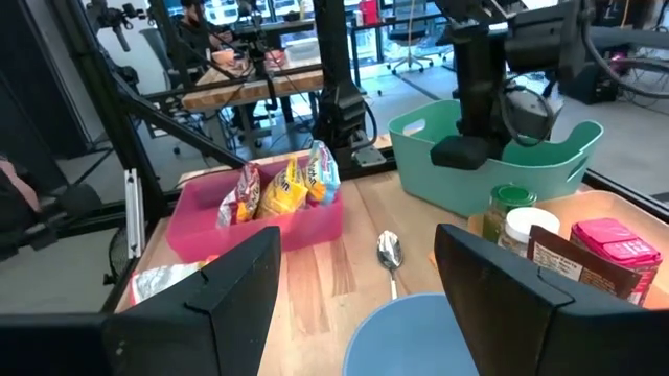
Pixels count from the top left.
Identify whether the steel spoon at (x=390, y=251) is left or right of the gripper in the image.
Answer:
Right
In this picture, how far from the camera is the teal bin at (x=450, y=187)?
Answer:
Approximately 50.0 centimeters
For alignment with the teal bin at (x=450, y=187), is a left correction of the hand required? Answer yes or no.
Answer:
No
In the gripper's own coordinates, how far up or down is the steel spoon at (x=390, y=251) from its approach axis?
Answer:
Down: 18.2 centimeters
How far should the end effector advance along its axis to be level with the steel spoon at (x=390, y=251)?
Answer:
Approximately 29.3 centimeters
